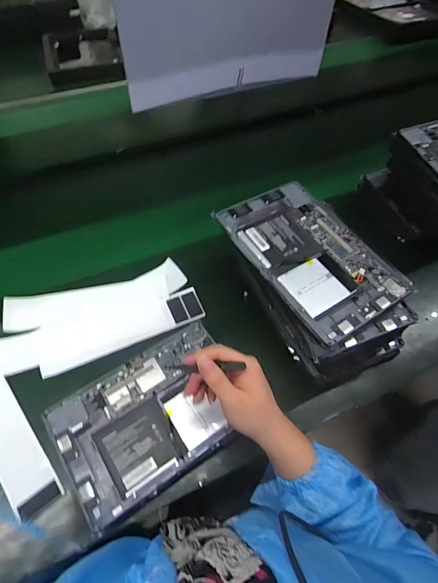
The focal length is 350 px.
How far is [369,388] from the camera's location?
543mm

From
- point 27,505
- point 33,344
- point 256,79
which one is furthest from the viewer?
point 256,79

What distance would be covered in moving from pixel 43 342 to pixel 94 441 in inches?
7.84

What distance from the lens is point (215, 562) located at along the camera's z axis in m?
0.259

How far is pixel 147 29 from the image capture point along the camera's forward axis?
63.0 cm

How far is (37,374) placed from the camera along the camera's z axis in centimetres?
52.3

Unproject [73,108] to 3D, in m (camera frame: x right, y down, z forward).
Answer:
(-0.429, -0.540, 1.026)

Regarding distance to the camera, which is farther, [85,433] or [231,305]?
[231,305]

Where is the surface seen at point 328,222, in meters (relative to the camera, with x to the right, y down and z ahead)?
(0.171, -0.108, 0.543)

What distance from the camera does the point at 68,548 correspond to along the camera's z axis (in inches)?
16.44

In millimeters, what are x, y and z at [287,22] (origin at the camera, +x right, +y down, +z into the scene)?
(146, -576, 742)

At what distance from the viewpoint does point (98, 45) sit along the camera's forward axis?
127.5 cm

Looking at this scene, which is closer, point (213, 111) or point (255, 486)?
point (255, 486)

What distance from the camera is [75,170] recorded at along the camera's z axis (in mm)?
825

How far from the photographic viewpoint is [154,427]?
0.470 meters

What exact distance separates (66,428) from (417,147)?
0.714 meters

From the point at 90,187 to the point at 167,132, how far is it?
677 mm

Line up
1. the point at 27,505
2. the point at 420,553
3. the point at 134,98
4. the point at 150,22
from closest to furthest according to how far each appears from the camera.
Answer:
1. the point at 420,553
2. the point at 27,505
3. the point at 150,22
4. the point at 134,98

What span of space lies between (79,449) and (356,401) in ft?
1.318

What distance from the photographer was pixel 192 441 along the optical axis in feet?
1.850

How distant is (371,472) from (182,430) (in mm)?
768

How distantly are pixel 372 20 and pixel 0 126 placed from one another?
59.37 inches
